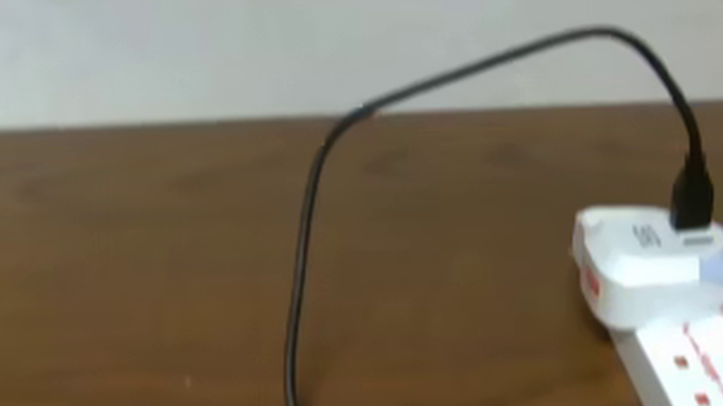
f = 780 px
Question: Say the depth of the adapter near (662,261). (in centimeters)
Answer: Estimated at 33.3 cm.

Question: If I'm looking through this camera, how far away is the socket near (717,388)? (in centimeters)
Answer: Roughly 30.6 cm.

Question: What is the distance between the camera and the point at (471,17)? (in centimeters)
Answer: 59.7 cm or so.

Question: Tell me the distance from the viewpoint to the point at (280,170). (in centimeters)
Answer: About 54.1 cm from the camera.

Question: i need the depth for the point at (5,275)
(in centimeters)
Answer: 44.3 cm, roughly.

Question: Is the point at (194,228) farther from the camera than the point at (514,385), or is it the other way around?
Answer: The point at (194,228), it's more distant.

